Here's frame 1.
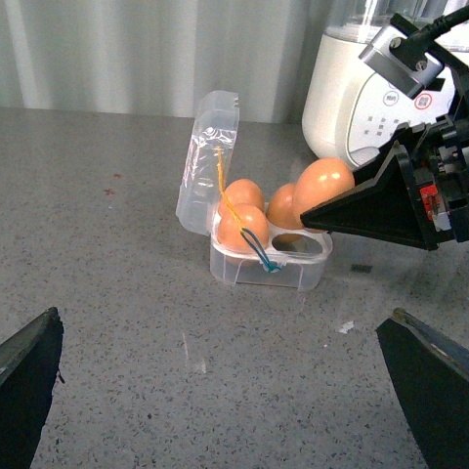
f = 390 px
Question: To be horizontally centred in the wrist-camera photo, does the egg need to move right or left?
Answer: left

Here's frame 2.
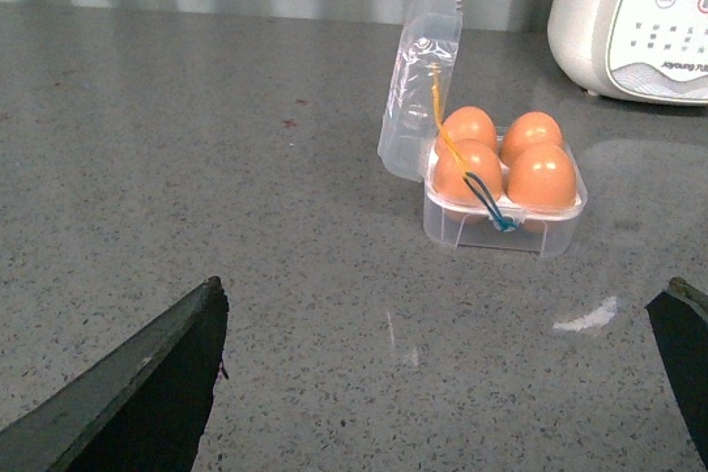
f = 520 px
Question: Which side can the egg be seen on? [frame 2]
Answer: right

